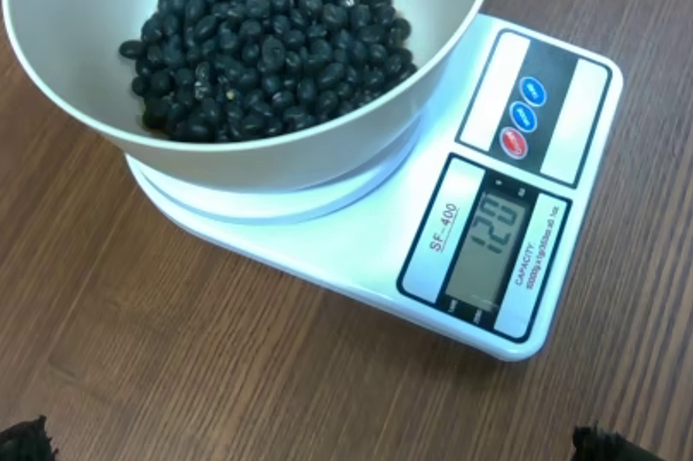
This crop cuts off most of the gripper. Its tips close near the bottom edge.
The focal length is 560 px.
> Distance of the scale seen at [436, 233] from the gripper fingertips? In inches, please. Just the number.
5.9
